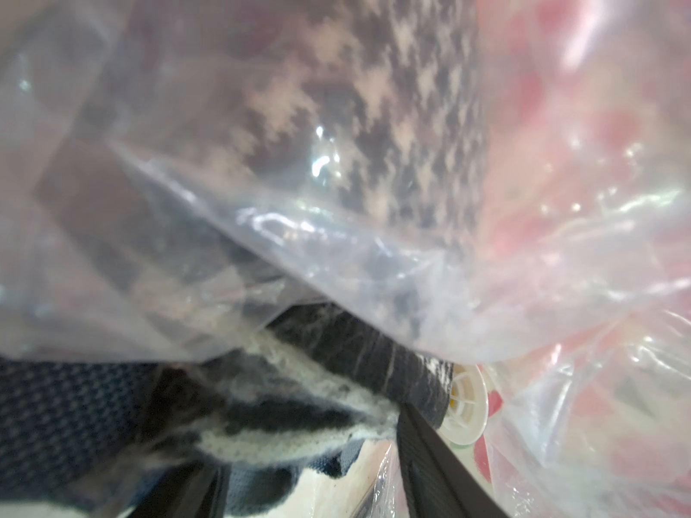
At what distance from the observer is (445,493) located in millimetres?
66

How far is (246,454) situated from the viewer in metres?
0.074

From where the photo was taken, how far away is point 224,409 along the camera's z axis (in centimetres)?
7.3

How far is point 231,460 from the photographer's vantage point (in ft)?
0.237

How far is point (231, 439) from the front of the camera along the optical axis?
0.073 metres

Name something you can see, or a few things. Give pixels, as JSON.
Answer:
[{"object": "scarf", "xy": [291, 421]}]

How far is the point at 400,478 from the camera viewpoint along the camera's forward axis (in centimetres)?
56.2

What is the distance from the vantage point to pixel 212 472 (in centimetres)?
6.8
